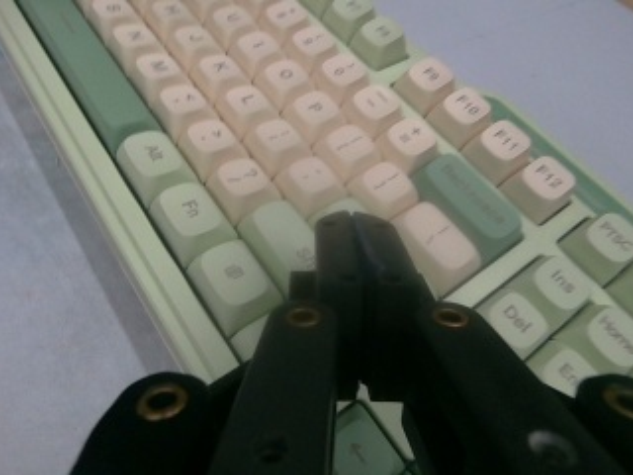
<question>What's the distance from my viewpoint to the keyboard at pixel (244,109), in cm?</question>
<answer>Around 14.4 cm</answer>
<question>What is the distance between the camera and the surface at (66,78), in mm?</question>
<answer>Around 150 mm</answer>
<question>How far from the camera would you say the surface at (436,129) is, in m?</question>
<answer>Around 0.156 m</answer>
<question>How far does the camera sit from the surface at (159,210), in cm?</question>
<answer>Around 12.1 cm</answer>
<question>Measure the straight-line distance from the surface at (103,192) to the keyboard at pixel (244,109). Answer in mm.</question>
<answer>Around 52 mm</answer>
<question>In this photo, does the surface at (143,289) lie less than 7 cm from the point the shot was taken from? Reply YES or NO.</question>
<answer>NO</answer>
